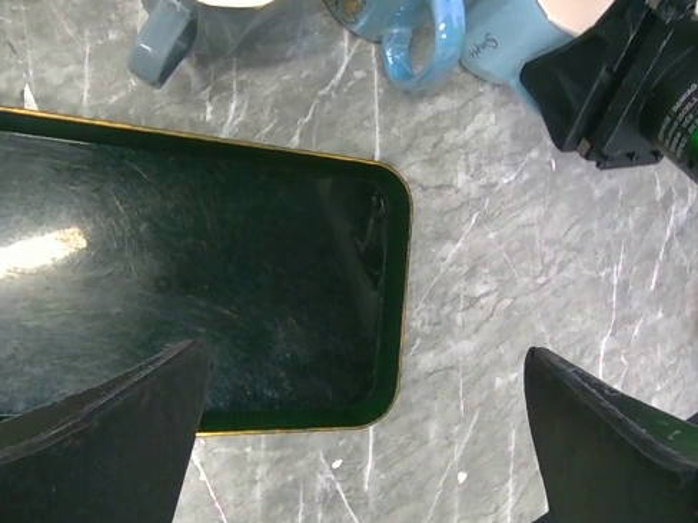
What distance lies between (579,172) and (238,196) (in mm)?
282

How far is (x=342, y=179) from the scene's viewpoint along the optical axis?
39.1 cm

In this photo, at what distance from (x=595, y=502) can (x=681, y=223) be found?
493 mm

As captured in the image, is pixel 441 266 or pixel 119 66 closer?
pixel 119 66

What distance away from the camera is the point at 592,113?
289 mm

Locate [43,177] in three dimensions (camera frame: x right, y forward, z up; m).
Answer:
(-0.175, 0.335, 0.048)

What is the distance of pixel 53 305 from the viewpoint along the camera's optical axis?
1.109ft

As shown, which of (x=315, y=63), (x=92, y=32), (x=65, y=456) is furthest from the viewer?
(x=315, y=63)

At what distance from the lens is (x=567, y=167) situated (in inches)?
17.95

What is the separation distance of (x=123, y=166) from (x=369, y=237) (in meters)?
0.16

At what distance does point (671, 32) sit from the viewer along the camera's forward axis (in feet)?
0.79

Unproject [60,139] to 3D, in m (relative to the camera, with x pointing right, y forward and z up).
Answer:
(-0.166, 0.337, 0.070)

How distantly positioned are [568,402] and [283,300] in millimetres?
287

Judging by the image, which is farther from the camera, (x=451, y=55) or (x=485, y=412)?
(x=485, y=412)

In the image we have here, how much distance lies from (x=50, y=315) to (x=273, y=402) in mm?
146

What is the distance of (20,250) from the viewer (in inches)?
13.08

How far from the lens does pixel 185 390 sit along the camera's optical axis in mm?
134

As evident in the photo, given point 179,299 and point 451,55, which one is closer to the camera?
point 451,55

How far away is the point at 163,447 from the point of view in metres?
0.12

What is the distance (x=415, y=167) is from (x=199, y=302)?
179mm

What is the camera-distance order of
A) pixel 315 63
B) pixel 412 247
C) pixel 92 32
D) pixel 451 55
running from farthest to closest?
pixel 412 247, pixel 315 63, pixel 92 32, pixel 451 55

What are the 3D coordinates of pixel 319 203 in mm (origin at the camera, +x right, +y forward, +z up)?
(-19, 387, 39)

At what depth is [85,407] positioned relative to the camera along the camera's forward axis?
98mm
